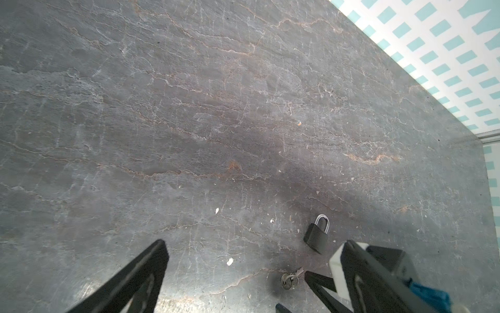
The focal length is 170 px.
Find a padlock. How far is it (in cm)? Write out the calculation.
Pixel: (316, 237)
Opposite edges: (312, 248), (327, 217)
Apparent span = √((327 - 312)² + (248 - 217)²) = 34 px
True span ≈ 5.3 cm
Depth = focal length × true span / apparent span = 170 × 5.3 / 34 = 26.5 cm
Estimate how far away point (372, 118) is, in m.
0.390
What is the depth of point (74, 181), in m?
0.176
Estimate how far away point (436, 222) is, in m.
0.404
